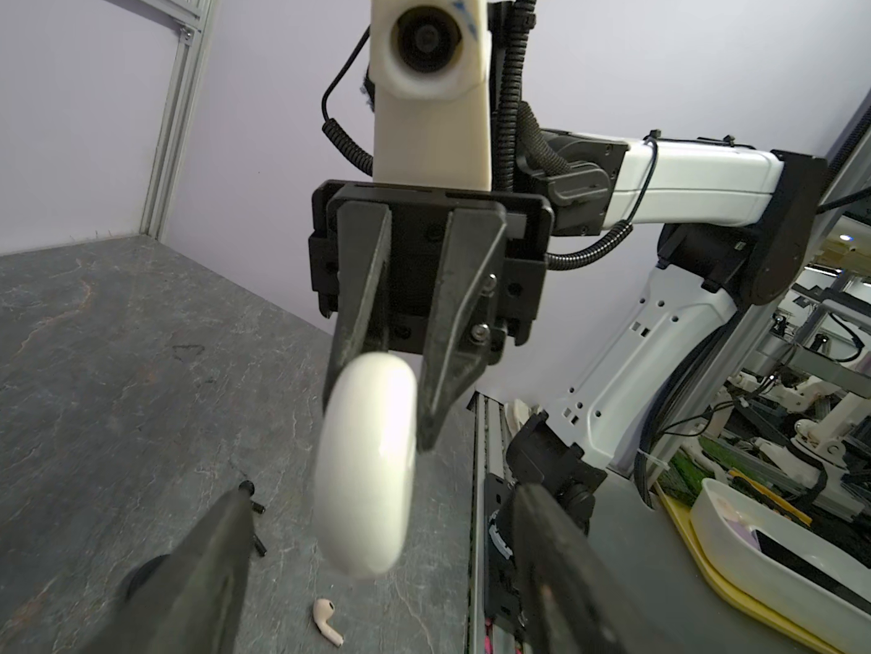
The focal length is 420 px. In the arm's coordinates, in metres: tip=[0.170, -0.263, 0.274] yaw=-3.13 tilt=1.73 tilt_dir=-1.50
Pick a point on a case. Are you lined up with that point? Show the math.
Case: pixel (368, 464)
Spot straight below the gripper: (371, 518)
Error right in the image ≈ -0.006 m
Error up in the image ≈ -0.004 m
Image right, in the arm's axes = (cos(yaw), sin(yaw)) = (cos(-3.13), sin(-3.13)) = (-1.000, -0.012)
Image up, in the arm's axes = (-sin(yaw), cos(yaw)) = (0.012, -1.000)
Move = error right × image right + error up × image up = -0.006 × (-1.000, -0.012) + (-0.004) × (0.012, -1.000) = (0.006, 0.004) m
New position = tip + move = (0.170, -0.263) + (0.006, 0.004) = (0.176, -0.259) m
Length of the move = √(0.006² + 0.004²) = 0.007 m
Lined up (within 0.02 m)? 0.007 < 0.02, so yes
